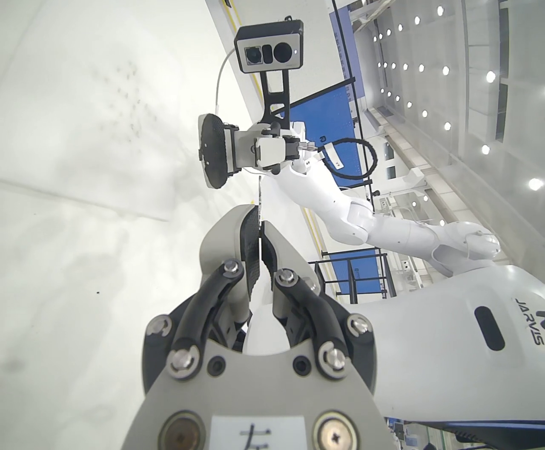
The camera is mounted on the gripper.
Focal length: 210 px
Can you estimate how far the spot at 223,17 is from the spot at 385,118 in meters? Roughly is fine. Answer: 6.59
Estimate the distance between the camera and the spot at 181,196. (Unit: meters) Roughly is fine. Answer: 0.33
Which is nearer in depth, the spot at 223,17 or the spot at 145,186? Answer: spot at 145,186
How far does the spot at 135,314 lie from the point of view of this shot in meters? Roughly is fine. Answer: 0.24
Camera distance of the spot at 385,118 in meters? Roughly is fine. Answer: 6.70
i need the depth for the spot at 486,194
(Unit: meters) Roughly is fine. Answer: 4.30
